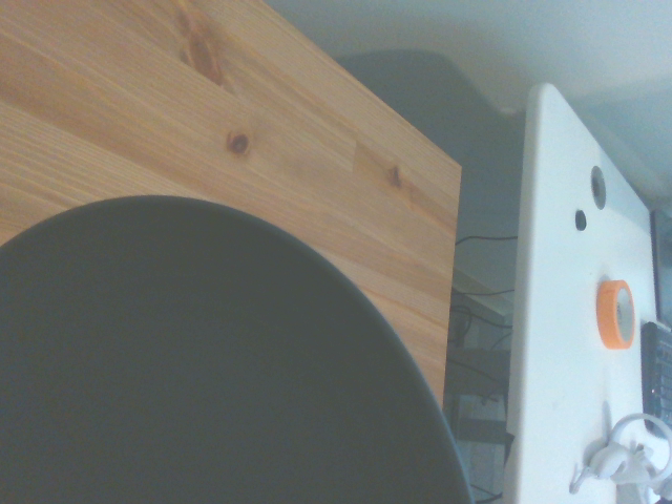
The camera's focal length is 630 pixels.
<question>Work out how far the point at <668, 239> is from the camera's viewpoint.</question>
<answer>~1.232m</answer>
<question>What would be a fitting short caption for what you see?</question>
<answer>A dark round object sits over a wooden tabletop, with a white desk nearby.</answer>
<question>Compute the depth of the point at <544, 61> in camera coordinates.</question>
<answer>~0.945m</answer>
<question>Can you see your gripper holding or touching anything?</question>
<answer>No gripper fingers are clearly visible, so I can't see it holding or touching anything.</answer>
<question>Which one's nearer, the orange tape roll at pixel <618, 313> or the wooden table at pixel <127, 117>?</question>
<answer>The wooden table</answer>
<question>Tell me how far into the scene the point at <654, 396> sits, measured from the camera.</question>
<answer>~1.069m</answer>
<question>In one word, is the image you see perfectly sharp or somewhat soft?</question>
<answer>Soft</answer>
